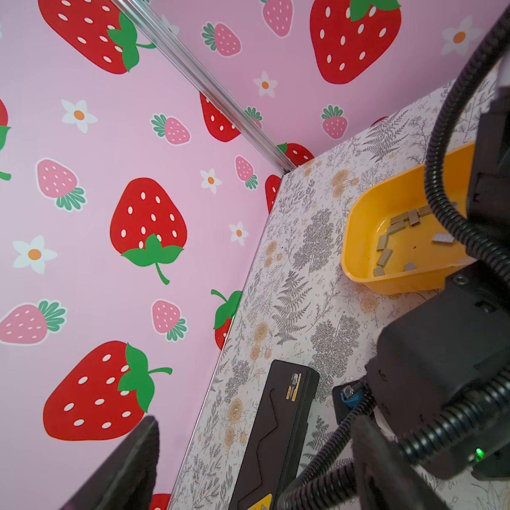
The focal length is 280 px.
If the image gets a direction arrow showing which way the gripper must move to reach the staples, does it point left or right?
1. right
2. left
Answer: 1
From the camera's view, to sweep the staples away from the gripper, do you sweep to the left?
1. no
2. yes
Answer: 1
